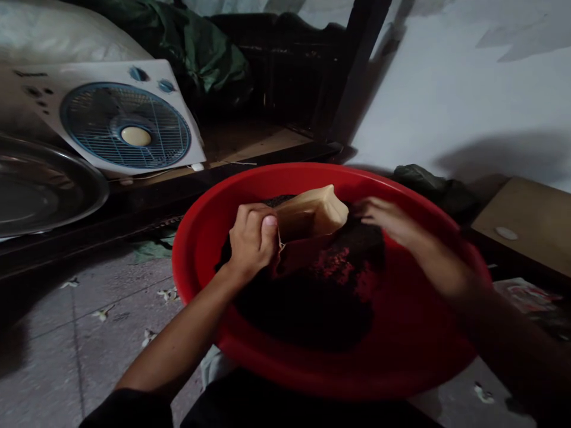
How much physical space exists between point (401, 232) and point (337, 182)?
13.00 inches

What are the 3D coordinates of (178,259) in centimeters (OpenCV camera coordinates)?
(-20.1, 11.4, 33.9)

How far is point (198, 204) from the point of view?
0.429 metres

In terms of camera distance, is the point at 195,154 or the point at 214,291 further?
the point at 195,154

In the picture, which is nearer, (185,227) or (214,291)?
(214,291)

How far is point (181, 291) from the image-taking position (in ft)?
0.981

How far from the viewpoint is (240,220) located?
250 millimetres

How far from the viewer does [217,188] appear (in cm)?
47.6

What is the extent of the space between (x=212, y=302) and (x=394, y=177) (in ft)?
3.926

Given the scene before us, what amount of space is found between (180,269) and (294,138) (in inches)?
34.18

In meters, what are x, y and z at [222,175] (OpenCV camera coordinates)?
(-0.245, -0.197, 0.714)

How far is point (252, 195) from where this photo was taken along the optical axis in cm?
54.4

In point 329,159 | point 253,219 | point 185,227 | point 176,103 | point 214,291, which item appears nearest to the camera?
point 253,219

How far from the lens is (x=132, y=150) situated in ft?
1.687

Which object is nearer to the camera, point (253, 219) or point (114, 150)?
point (253, 219)

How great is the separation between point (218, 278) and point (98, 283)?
1177mm

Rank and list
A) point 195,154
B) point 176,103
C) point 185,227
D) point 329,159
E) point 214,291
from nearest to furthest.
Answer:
point 214,291, point 185,227, point 176,103, point 195,154, point 329,159

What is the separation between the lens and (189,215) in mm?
403

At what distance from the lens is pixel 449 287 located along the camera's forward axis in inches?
11.18

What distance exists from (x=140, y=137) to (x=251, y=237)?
53.9 centimetres

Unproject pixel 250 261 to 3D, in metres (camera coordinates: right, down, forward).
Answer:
(-0.048, 0.087, 0.254)

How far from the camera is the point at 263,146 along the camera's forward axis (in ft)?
2.779

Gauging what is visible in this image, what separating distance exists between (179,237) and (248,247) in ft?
0.696
